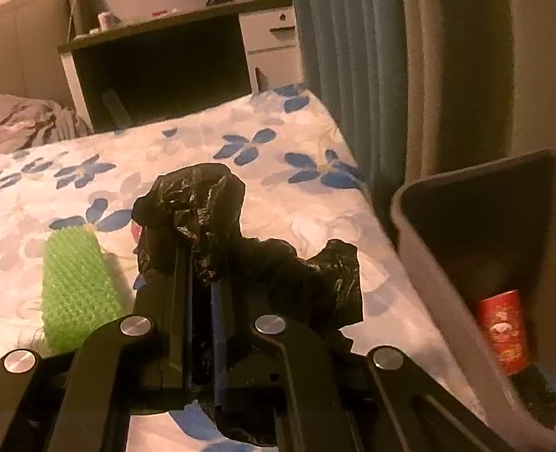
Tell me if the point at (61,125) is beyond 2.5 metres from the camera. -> No.
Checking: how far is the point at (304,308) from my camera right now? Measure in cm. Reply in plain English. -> The camera sees the point at (304,308) at a depth of 13.6 centimetres.
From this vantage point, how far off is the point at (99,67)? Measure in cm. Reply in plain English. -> The z-distance from the camera to the point at (99,67) is 140.3 centimetres.
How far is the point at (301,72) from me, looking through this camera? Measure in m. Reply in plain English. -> Measured from the camera, the point at (301,72) is 1.337 metres away.
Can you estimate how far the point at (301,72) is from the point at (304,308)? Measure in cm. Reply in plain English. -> A string stretched from the point at (304,308) to the point at (301,72) would measure 134.3 centimetres.
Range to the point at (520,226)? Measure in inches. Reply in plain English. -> The estimated depth of the point at (520,226) from the camera is 13.4 inches.
